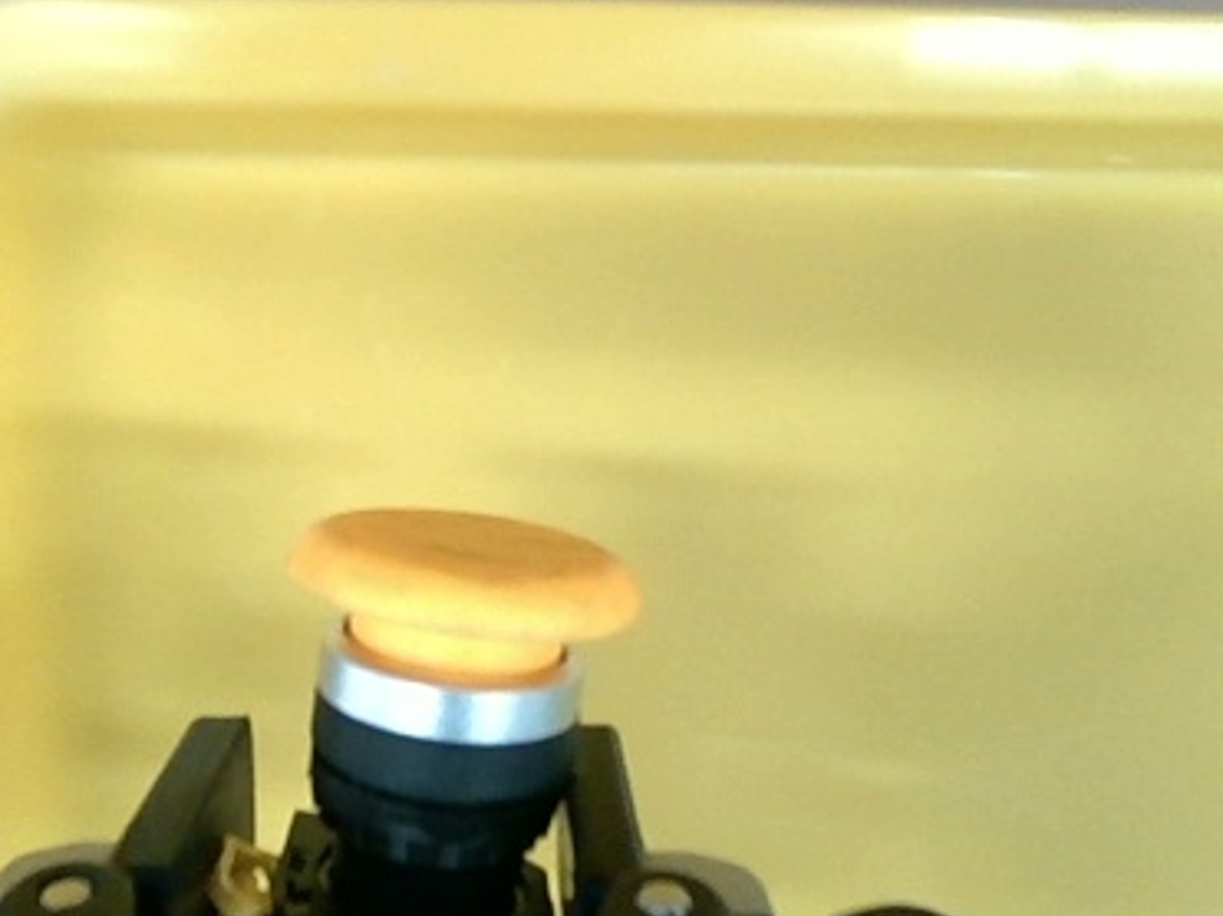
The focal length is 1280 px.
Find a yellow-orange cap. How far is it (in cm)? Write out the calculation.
Location: (459, 598)
Edges: (313, 591), (636, 606)
Size in pixels = √((636 − 313)² + (606 − 591)²) = 323 px
Actual size ≈ 3.5 cm
Depth = focal length × actual size / size in pixels = 1280 × 3.5 / 323 = 13.9 cm
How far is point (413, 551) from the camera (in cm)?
13.9
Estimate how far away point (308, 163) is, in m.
0.201
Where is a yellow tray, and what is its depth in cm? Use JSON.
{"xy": [1036, 393], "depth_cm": 21.6}
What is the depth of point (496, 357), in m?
0.209
